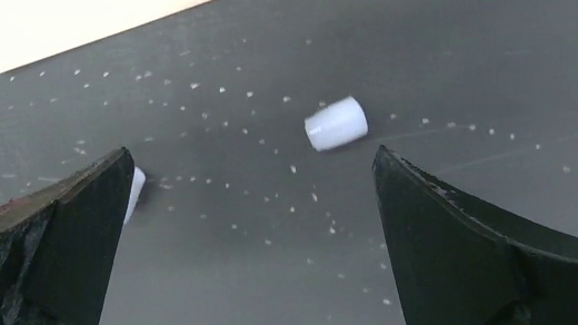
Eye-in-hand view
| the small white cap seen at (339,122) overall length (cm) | 2.3 |
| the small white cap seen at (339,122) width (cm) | 1.6 |
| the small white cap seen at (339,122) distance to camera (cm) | 16.9 |
